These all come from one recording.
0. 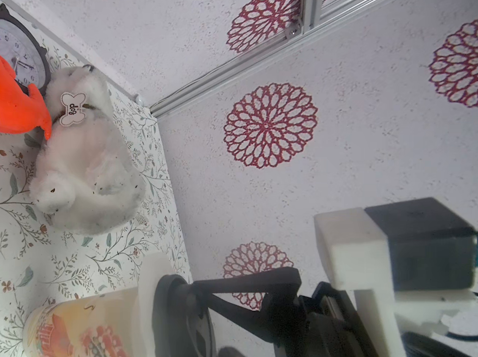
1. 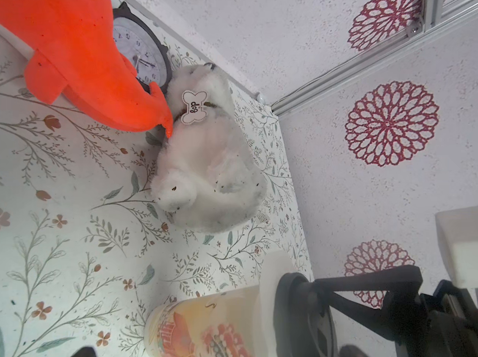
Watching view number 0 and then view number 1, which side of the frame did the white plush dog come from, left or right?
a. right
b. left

b

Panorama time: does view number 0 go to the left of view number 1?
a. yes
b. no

b

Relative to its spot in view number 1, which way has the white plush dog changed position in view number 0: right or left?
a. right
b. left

b

